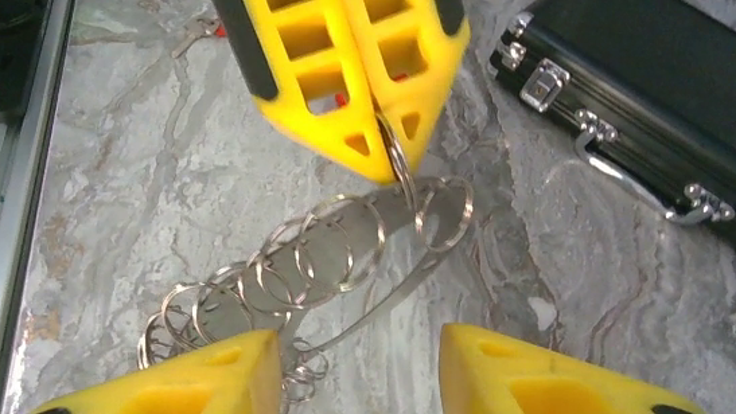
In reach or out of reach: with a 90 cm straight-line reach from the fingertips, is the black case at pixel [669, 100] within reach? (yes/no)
yes

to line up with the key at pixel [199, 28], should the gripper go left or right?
left

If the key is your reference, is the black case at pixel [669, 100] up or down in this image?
down

